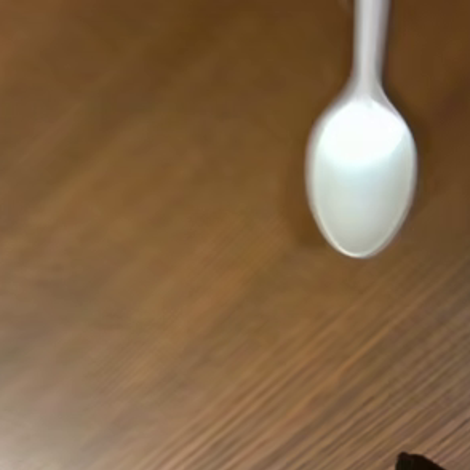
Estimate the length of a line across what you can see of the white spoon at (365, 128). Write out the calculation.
Real size ~ 3.3 cm
Opposite edges: (315, 128), (408, 128)
Apparent size = 408 - 315 = 93 px
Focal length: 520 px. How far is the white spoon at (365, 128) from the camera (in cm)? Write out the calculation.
Depth = focal length * real size / apparent size = 520 * 3.3 / 93 = 18.5 cm
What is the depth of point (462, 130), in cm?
19.1
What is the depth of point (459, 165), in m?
0.19
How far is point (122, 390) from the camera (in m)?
0.21
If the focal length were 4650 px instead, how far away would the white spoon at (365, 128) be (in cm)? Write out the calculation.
Depth = focal length * real size / apparent size = 4650 * 3.3 / 93 = 165.0 cm
